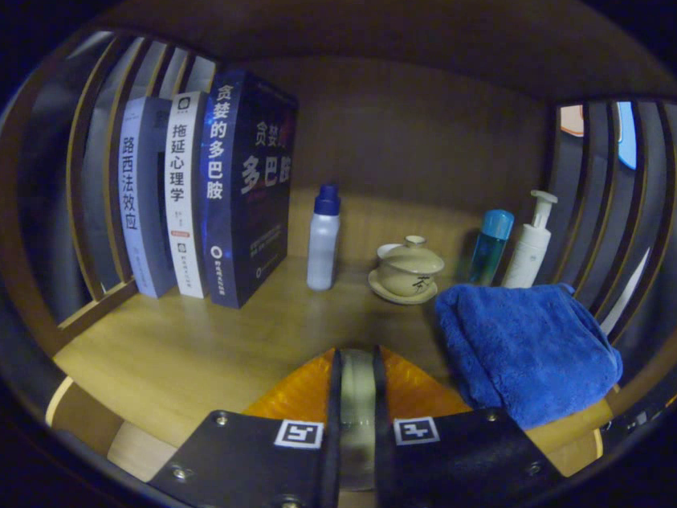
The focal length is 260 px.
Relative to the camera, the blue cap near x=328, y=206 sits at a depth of 285 millimetres.
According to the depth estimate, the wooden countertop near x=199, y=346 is 200 millimetres from the camera.
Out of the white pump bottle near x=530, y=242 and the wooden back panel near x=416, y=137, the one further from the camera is the wooden back panel.
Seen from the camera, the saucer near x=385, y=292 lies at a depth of 302 millimetres.
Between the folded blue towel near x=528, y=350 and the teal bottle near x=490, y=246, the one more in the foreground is the folded blue towel.
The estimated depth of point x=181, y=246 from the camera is 243 millimetres.
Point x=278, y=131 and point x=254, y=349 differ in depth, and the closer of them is point x=254, y=349.
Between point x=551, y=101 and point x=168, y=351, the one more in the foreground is point x=168, y=351.
